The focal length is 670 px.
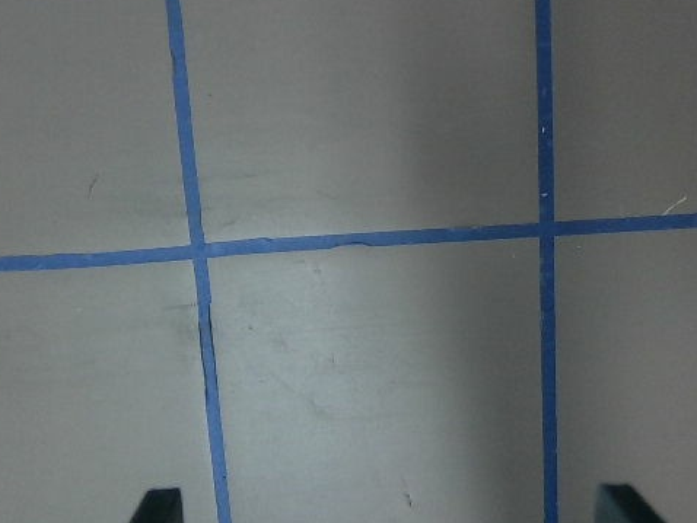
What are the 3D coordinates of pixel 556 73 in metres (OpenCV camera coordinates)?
(0.137, -0.124, 0.446)

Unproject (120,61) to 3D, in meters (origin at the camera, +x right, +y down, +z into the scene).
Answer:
(-0.155, -0.136, 0.453)

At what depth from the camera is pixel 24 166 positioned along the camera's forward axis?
46.7cm

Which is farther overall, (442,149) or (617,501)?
(442,149)

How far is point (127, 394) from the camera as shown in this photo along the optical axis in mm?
493

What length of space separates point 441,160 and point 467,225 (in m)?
0.05

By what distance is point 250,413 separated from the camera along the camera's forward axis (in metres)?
0.49

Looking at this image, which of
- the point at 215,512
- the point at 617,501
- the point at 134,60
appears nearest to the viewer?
the point at 617,501

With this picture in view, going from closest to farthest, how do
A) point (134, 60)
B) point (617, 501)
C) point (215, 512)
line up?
point (617, 501) < point (134, 60) < point (215, 512)

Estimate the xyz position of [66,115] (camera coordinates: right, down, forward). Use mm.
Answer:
(-195, -101, 461)

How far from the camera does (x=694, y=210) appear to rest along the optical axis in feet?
1.50

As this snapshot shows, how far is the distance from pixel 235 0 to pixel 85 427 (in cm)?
32.5

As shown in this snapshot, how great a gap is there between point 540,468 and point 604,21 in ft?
1.02

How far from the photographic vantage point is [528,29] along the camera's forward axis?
1.449ft

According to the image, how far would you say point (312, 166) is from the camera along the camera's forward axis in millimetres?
461

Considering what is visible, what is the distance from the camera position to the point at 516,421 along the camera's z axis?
486 millimetres

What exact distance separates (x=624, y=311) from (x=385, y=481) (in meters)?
0.21

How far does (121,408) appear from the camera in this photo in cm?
49.5

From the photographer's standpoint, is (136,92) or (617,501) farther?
(136,92)

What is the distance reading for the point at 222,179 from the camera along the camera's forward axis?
46.5 centimetres

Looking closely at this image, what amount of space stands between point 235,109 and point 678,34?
0.29m

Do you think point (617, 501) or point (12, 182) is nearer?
point (617, 501)

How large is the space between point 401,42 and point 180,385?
28.7 cm
